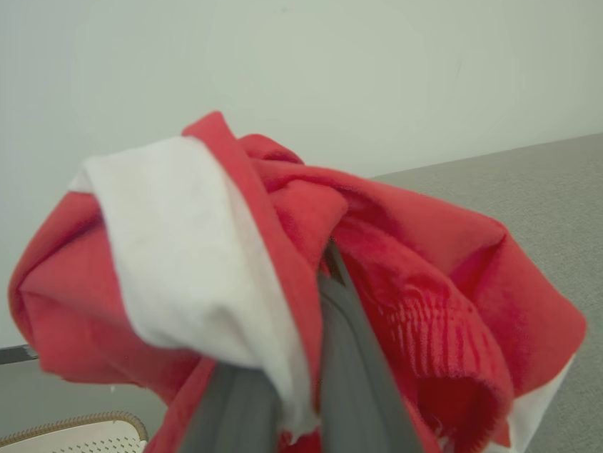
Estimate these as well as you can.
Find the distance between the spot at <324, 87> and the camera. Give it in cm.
54 cm from the camera.

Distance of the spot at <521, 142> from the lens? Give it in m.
Close to 0.60 m.

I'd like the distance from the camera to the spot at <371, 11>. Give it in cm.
The camera is 49 cm from the spot at <371, 11>.

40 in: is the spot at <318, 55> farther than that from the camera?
No.

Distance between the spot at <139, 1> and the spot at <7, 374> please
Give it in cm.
roughly 84 cm

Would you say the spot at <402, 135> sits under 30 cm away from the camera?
No.

